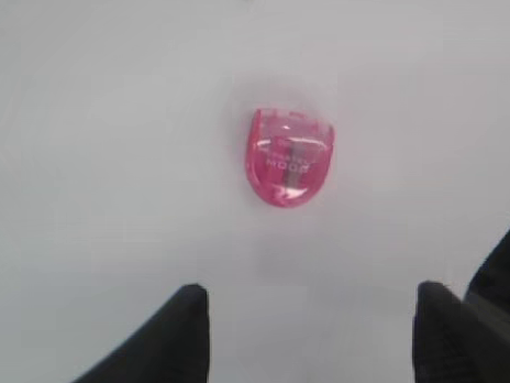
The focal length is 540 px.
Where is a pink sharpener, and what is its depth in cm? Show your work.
Location: (288, 154)
Edge pixels: (280, 207), (295, 113)
Apparent span = √((295 - 280)² + (207 - 113)²) = 95 px
Physical span ≈ 4.0 cm
Depth = focal length · physical span / apparent span = 540 · 4.0 / 95 = 22.7 cm
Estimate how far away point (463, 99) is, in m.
0.246
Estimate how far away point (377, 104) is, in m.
0.243
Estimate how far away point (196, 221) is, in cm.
24.1
